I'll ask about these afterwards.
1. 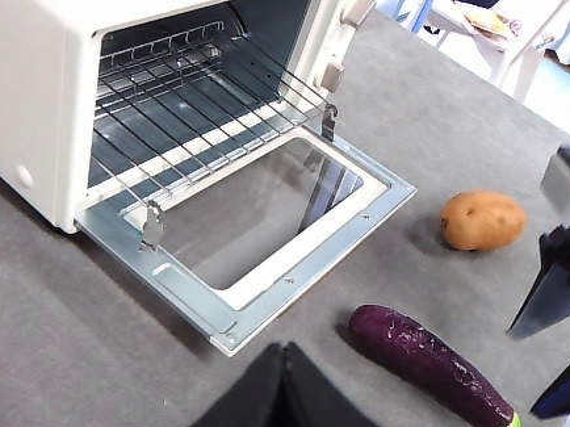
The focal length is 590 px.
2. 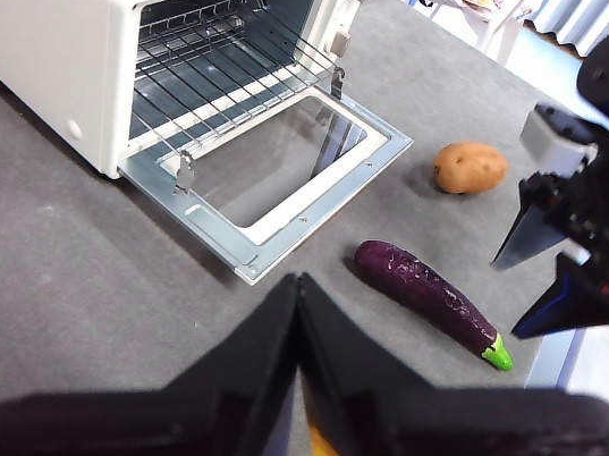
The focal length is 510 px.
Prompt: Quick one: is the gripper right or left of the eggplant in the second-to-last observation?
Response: Left

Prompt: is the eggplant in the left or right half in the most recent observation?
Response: Right

